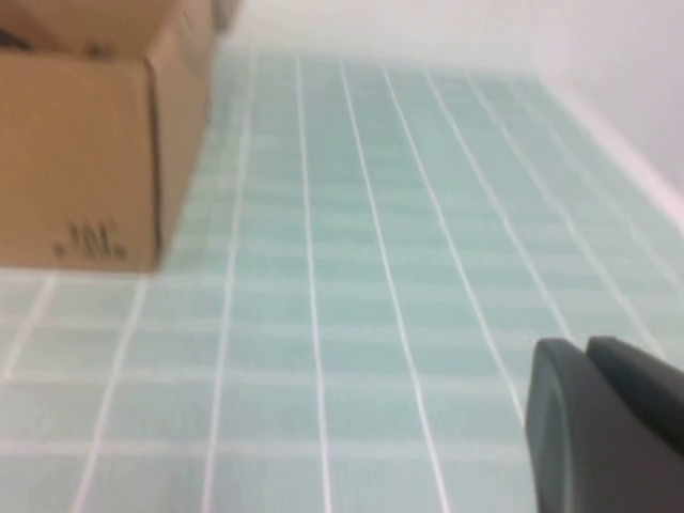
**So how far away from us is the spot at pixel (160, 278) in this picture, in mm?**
Depth: 378 mm.

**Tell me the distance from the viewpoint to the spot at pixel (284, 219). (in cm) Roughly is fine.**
About 44 cm from the camera.

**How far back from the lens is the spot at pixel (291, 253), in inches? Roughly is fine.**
It's about 16 in away.

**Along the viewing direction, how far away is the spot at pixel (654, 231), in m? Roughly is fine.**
Its depth is about 0.48 m.

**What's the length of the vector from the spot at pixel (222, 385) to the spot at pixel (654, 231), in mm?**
Close to 343 mm.

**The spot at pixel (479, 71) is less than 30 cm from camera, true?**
no

